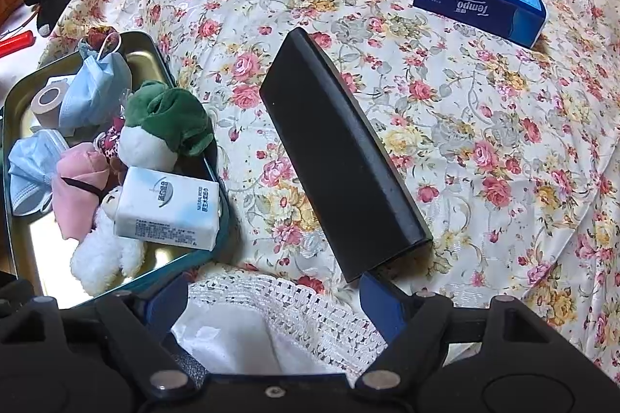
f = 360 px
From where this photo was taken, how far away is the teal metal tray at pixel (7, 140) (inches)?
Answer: I'd estimate 12.3 in.
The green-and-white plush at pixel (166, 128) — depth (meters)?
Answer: Maybe 0.268 m.
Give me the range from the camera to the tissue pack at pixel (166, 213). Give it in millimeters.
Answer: Its depth is about 234 mm.
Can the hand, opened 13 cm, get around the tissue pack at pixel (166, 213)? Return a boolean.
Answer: True
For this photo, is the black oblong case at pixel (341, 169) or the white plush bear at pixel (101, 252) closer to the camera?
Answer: The black oblong case, it seems.
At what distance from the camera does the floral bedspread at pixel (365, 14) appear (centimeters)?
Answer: Looks like 33.0 cm.
